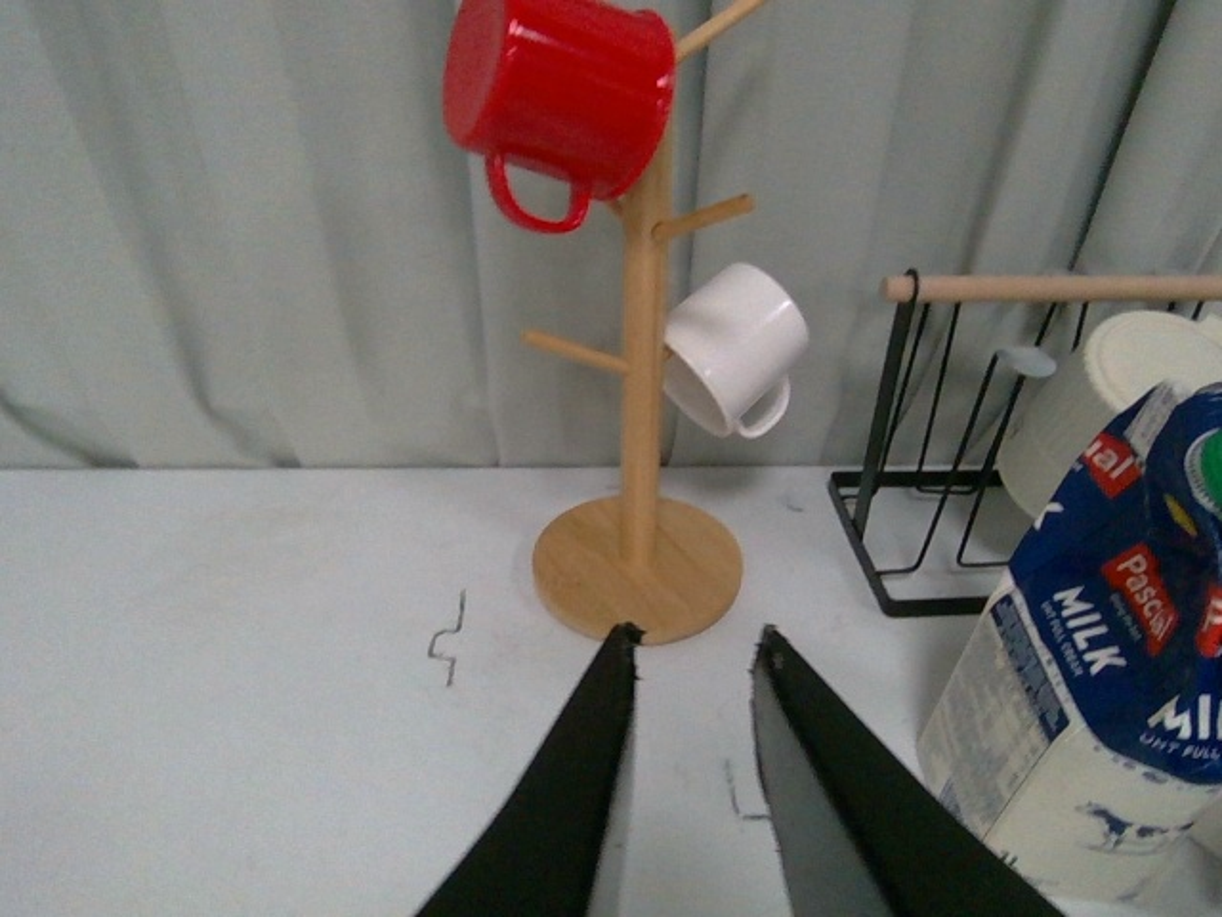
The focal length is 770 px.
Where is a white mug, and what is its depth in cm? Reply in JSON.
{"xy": [736, 335], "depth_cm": 37.4}
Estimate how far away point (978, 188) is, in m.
0.433
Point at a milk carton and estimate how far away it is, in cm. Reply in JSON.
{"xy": [1072, 744], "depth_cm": 23.6}
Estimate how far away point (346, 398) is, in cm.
49.3
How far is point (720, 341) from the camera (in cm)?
37.2
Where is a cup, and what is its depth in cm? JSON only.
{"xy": [558, 86], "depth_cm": 26.0}
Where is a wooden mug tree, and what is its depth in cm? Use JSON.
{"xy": [642, 558], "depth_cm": 43.8}
